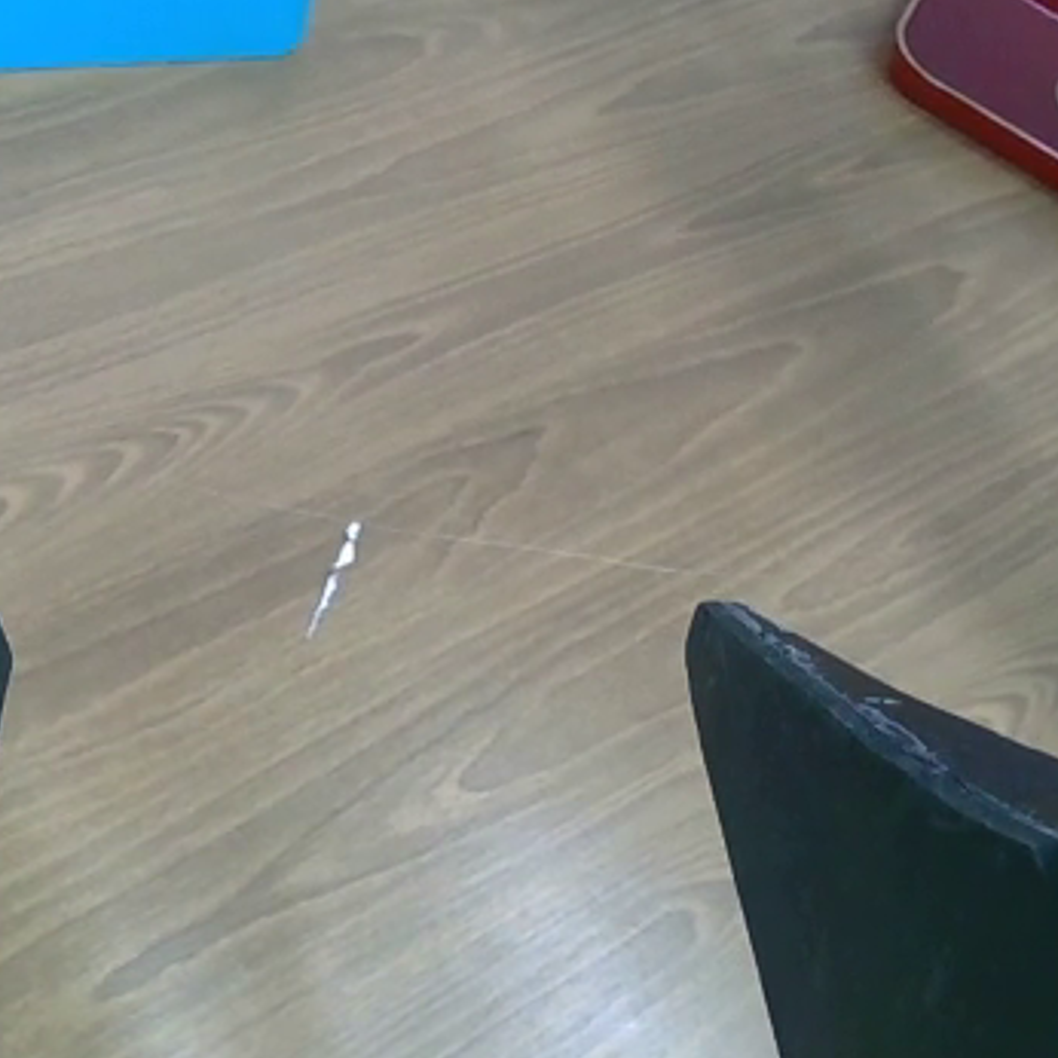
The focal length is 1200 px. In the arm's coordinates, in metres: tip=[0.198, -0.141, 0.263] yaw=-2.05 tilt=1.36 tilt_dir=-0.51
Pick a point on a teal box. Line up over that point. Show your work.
Teal box: pixel (16, 7)
Where the gripper would land: (208, 918)
Gap right in the picture ~ -0.099 m
Gap up in the picture ~ 0.342 m
Picture right, in the arm's axes = (cos(yaw), sin(yaw)) = (cos(-2.05), sin(-2.05)) = (-0.461, -0.887)
Picture up, in the arm's axes = (-sin(yaw), cos(yaw)) = (0.887, -0.461)
Move = gap right * picture right + gap up * picture up = -0.099 * (-0.461, -0.887) + 0.342 * (0.887, -0.461) = (0.349, -0.070) m
Target = tip + move = (0.198, -0.141) + (0.349, -0.070) = (0.547, -0.211) m
Distance to move = sqrt(0.349**2 + (-0.070)**2) = 0.356 m
Lined up already (within 0.02 m)? 0.356 >= 0.02, so no
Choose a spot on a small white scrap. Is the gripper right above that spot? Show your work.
Small white scrap: pixel (350, 551)
Where the gripper would land: (208, 918)
Gap right in the picture ~ 0.046 m
Gap up in the picture ~ 0.131 m
Picture right, in the arm's axes = (cos(yaw), sin(yaw)) = (cos(-2.05), sin(-2.05)) = (-0.461, -0.887)
Picture up, in the arm's axes = (-sin(yaw), cos(yaw)) = (0.887, -0.461)
Move = gap right * picture right + gap up * picture up = 0.046 * (-0.461, -0.887) + 0.131 * (0.887, -0.461) = (0.095, -0.101) m
Target = tip + move = (0.198, -0.141) + (0.095, -0.101) = (0.293, -0.242) m
Distance to move = sqrt(0.095**2 + (-0.101)**2) = 0.139 m
Lined up (within 0.02 m)? 0.139 >= 0.02, so no
